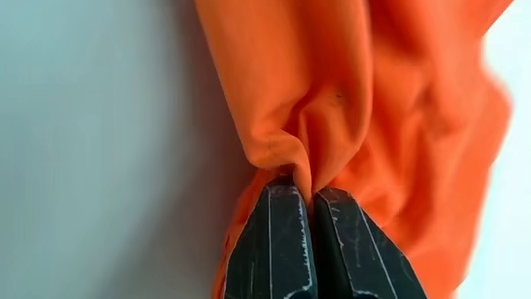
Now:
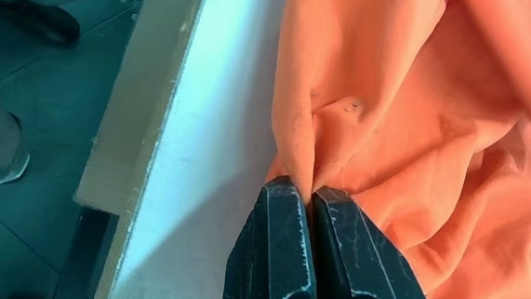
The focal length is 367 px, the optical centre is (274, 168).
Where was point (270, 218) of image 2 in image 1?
on the gripper
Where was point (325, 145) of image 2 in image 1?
moved
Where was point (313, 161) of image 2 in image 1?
moved
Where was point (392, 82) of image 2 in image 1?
moved
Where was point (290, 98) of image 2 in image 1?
moved
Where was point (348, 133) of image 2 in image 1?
moved
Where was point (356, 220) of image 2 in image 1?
on the gripper
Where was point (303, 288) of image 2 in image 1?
on the gripper
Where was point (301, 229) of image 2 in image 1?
on the gripper
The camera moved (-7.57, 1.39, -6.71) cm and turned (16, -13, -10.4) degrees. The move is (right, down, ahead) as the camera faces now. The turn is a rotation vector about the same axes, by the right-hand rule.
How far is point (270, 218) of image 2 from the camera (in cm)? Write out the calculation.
In image 1: it moves with the camera, so can't triangulate
Depth ≈ 7.0 cm
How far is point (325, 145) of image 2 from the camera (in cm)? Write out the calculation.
In image 1: it moved, so can't triangulate
Depth ≈ 9.1 cm
